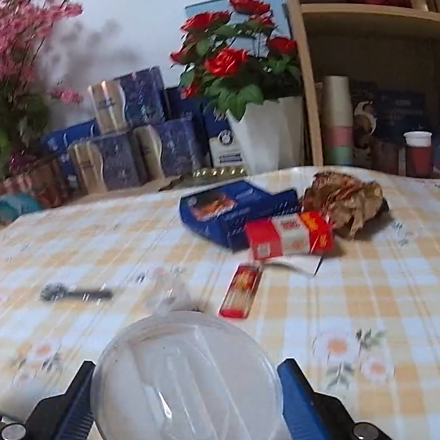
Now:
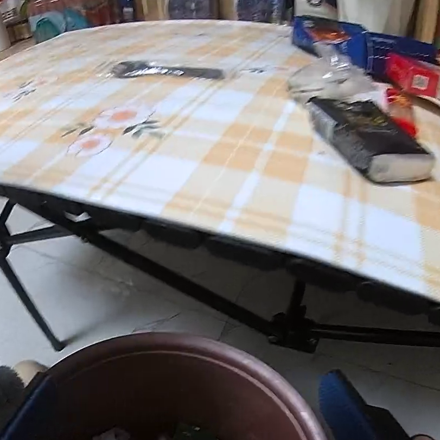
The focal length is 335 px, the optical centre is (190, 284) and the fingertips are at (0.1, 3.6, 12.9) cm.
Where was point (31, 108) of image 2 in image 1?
out of view
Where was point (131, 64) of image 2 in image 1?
[52, 289]
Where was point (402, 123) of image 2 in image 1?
[229, 315]
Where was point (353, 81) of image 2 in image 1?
[180, 296]
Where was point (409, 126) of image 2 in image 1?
[237, 314]
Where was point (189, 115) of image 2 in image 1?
[80, 348]
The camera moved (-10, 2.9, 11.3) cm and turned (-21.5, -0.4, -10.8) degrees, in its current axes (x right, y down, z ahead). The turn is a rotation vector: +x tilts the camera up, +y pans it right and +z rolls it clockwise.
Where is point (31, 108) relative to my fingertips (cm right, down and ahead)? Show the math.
Same point in image 1: out of view, so can't triangulate
Depth ≈ 22.8 cm
Right of the camera ≈ -13.2 cm
Down from the camera ≈ -14.6 cm
Offset = (right, down, depth) − fingertips = (-13.2, -14.6, 22.8) − (0.1, 3.6, 12.9) = (-13.3, -18.2, 9.9) cm
Between the fingers? no
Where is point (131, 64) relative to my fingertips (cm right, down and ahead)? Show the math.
Same point in image 1: (52, 289)
Lens distortion: significant, but it mostly cancels in the depth
With the camera's turn undone = (52, 289) rotated by (21.5, 0.4, 10.8) degrees = (57, 130)
Shift in x = 57 − 131 = -74 px
Pixels from centre = 57 − 190 = -133 px
Depth = (focal length × move right − pixels from centre × move ahead) ÷ shift = (335 × (-10) − (-133) × 11.3) ÷ (-74) = (-3350 − (-1502.9)) ÷ (-74) = -1847.1 ÷ (-74) = 25.0 cm
Right of the camera ≈ -5.3 cm
Down from the camera ≈ -19.7 cm
Offset = (right, down, depth) − fingertips = (-5.3, -19.7, 25.0) − (0.1, 3.6, 12.9) = (-5.4, -23.3, 12.1) cm
Between the fingers? no
